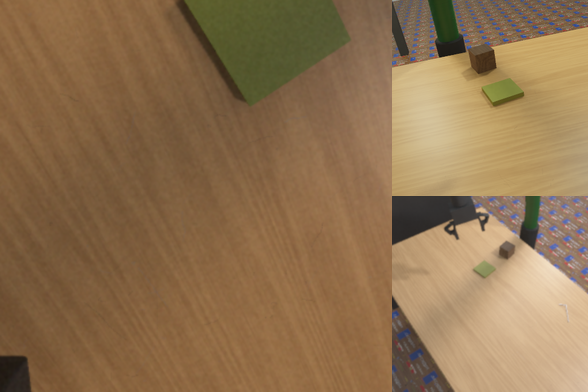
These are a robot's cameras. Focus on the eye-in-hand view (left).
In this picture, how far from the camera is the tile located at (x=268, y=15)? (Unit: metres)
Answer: 0.305 metres.
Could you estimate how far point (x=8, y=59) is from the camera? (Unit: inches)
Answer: 12.2 inches.
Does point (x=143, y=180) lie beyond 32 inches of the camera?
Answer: No.
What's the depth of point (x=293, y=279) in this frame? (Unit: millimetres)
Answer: 385 millimetres.
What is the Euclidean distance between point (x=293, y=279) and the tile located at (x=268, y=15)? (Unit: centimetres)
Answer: 17.8 centimetres.
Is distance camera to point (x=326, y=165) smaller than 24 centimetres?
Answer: No.
